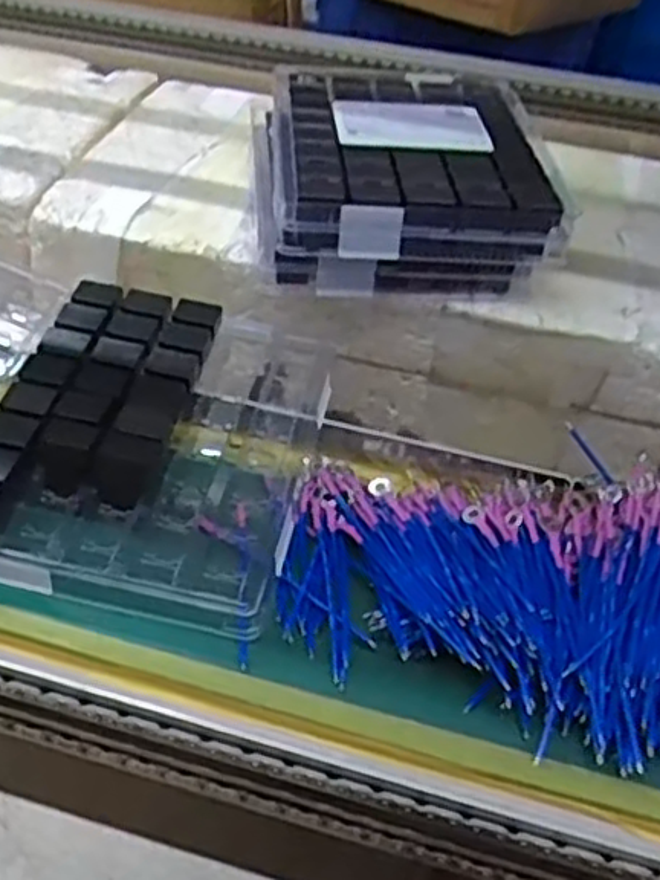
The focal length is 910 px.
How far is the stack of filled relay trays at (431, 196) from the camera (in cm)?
61.2
